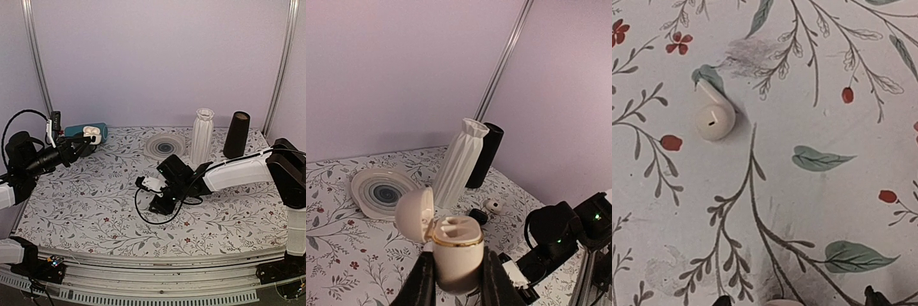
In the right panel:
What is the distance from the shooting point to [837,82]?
13.3 cm

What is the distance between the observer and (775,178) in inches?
4.94

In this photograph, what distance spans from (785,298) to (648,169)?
0.084m

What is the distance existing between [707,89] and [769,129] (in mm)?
34

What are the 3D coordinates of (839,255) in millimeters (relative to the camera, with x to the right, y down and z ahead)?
(31, 43, 116)

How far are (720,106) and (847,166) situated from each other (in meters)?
0.059

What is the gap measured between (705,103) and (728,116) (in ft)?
0.065

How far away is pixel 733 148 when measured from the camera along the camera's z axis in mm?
130

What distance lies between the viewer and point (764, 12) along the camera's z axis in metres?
0.146

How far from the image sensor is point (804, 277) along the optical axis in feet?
0.378

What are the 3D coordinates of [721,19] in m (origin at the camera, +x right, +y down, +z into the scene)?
(-0.024, -0.071, 0.147)

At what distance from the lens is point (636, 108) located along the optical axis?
0.139 metres

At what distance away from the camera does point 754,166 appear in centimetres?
12.7

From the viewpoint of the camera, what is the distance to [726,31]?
0.474ft

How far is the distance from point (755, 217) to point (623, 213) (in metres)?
0.063

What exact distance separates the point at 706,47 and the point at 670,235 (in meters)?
0.093

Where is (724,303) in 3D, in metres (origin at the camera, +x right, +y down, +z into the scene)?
(-0.014, 0.048, 0.087)

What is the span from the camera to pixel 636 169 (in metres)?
0.132
